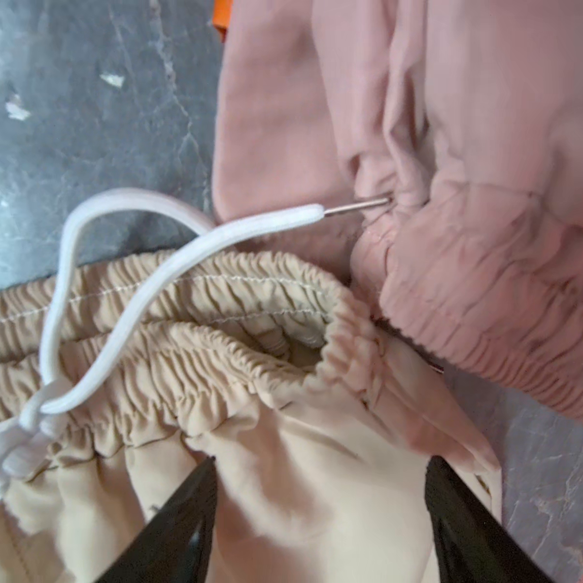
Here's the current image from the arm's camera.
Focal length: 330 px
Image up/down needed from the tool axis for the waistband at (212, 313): up
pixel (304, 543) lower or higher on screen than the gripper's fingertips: lower
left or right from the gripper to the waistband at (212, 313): left
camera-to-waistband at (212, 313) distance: 4 inches
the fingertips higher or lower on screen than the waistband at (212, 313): lower
